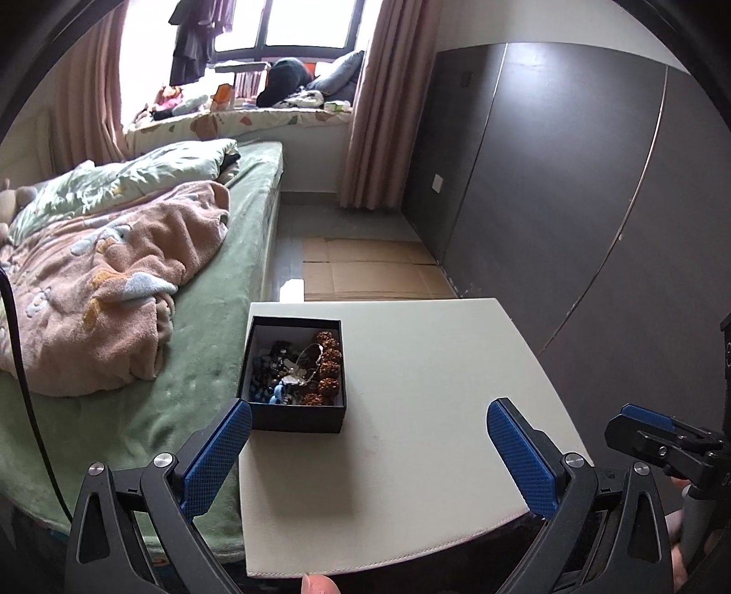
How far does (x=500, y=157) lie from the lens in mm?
871

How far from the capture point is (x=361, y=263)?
133.6 cm

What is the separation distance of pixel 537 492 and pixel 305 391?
0.265 meters

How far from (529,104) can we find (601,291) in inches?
27.23

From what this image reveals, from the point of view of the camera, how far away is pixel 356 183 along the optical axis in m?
1.578

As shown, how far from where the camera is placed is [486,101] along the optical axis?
0.858 metres

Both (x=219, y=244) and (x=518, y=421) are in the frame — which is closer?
(x=518, y=421)

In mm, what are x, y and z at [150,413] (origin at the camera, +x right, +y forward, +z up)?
(-256, 243, -113)

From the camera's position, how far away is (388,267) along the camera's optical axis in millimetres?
1348

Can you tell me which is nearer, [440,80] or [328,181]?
[440,80]

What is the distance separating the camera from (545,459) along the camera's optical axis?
0.212 ft

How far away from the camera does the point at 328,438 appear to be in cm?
27.9

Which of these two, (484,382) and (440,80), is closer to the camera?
(484,382)

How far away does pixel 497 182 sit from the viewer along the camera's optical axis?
0.919 metres

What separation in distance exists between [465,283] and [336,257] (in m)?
0.626

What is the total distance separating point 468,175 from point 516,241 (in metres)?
0.437

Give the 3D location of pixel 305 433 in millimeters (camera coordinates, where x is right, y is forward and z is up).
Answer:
(-67, 278, -123)

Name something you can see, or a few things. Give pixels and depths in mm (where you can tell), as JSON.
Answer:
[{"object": "white table", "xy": [433, 365], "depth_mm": 377}, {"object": "green bed", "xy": [205, 320], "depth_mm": 363}, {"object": "black jewelry box", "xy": [294, 372], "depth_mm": 298}, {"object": "pink blanket", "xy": [114, 283]}]
